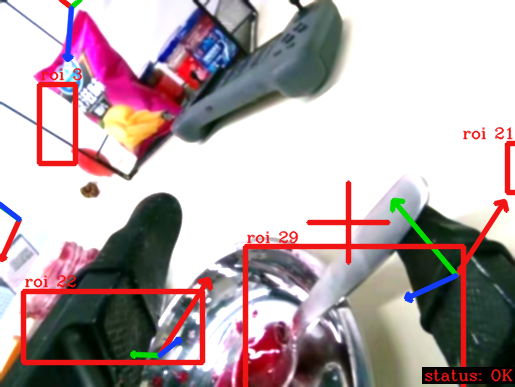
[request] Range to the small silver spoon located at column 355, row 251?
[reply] approximately 8.8 cm
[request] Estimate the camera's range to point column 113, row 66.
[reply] approximately 44.1 cm
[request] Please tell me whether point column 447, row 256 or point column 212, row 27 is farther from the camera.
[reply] point column 212, row 27
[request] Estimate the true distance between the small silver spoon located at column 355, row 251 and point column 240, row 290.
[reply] approximately 10.9 cm
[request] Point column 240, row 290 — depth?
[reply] approximately 18.3 cm
